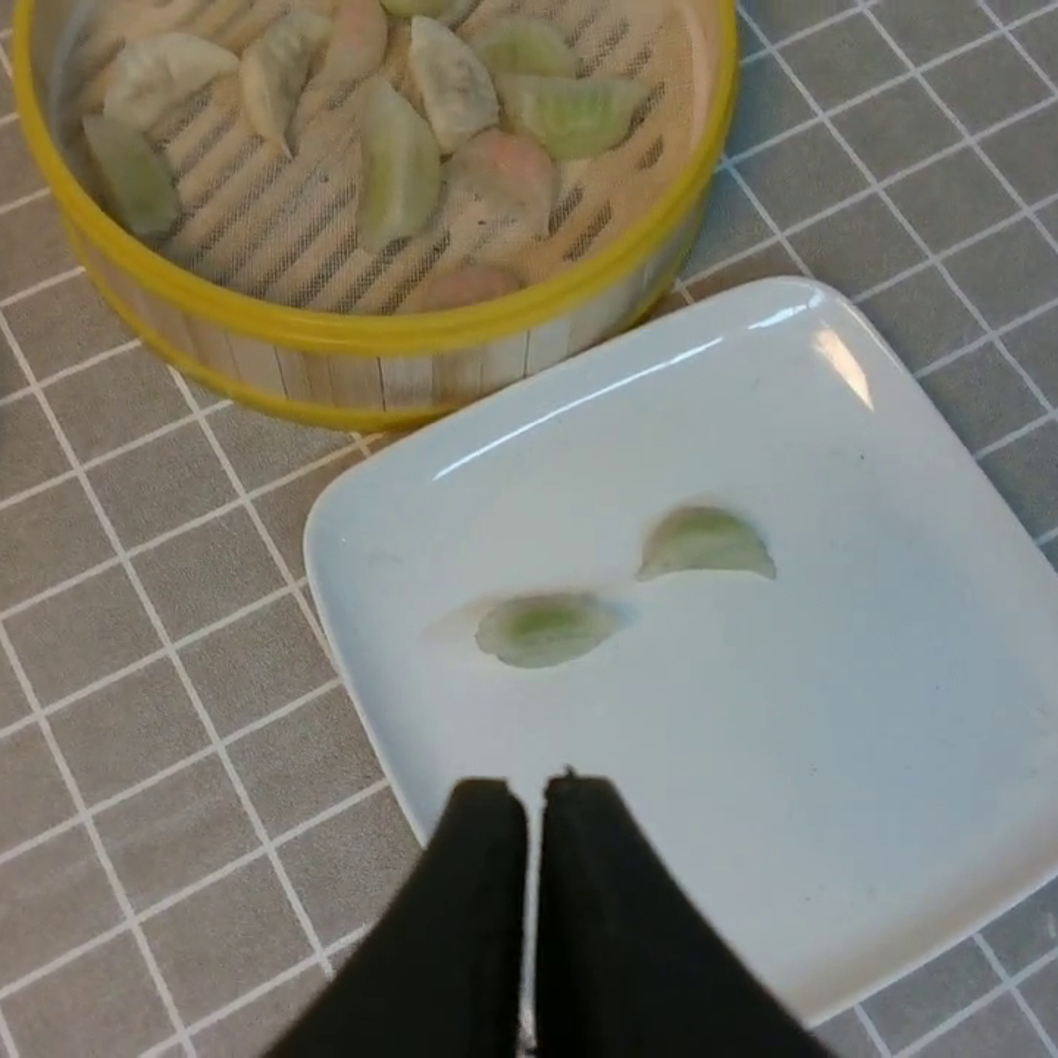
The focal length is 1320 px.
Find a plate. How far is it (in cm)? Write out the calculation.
Position in the image: (863, 729)
Edge pixels: (541, 375), (903, 972)
Span in pixels = sqrt((903 - 541)**2 + (972 - 375)**2) = 698 px
True span ~ 23.7 cm
Distance = focal length * true span / span in pixels = 1320 * 23.7 / 698 = 44.8 cm
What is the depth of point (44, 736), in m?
0.45
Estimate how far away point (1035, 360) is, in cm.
52.1
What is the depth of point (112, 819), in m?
0.44
